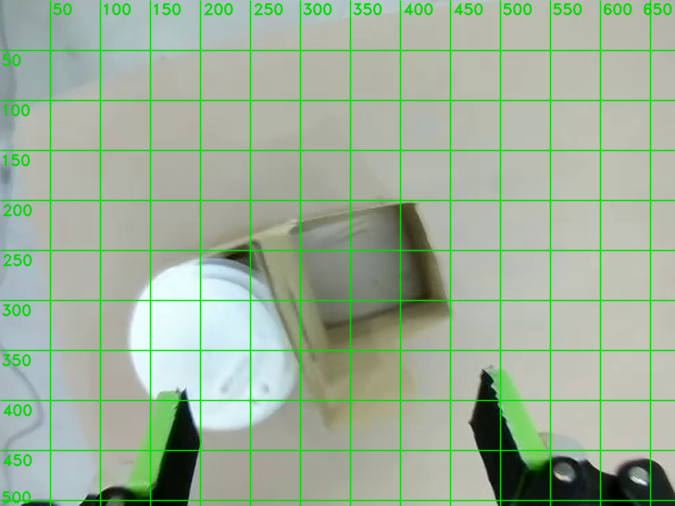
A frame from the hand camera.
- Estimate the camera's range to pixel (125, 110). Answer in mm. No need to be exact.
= 407
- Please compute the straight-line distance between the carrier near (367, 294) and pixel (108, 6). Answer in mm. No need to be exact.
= 1395
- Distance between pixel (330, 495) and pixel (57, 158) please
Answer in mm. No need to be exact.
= 407
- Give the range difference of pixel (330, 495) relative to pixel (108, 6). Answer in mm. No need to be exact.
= -869
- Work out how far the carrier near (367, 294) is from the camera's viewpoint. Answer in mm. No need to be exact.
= 413
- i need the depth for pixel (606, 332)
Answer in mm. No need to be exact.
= 417
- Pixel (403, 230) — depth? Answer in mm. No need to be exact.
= 413
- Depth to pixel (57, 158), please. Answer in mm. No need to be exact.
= 406
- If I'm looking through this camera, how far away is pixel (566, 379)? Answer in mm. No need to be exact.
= 417
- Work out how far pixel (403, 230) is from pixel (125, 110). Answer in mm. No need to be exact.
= 273
